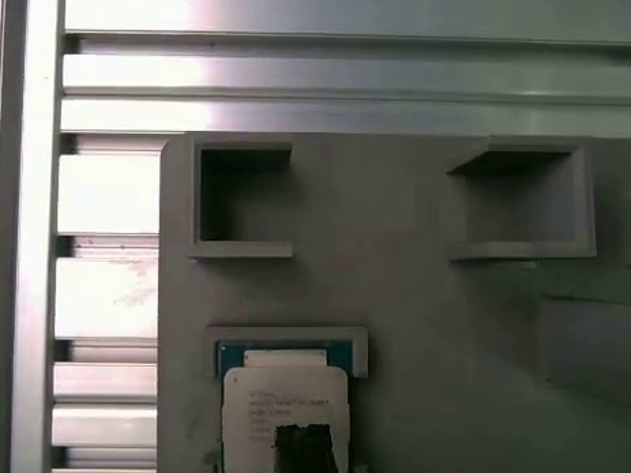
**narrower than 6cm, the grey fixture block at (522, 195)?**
Yes

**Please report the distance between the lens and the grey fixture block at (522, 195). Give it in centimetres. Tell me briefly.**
Maybe 19.5cm.

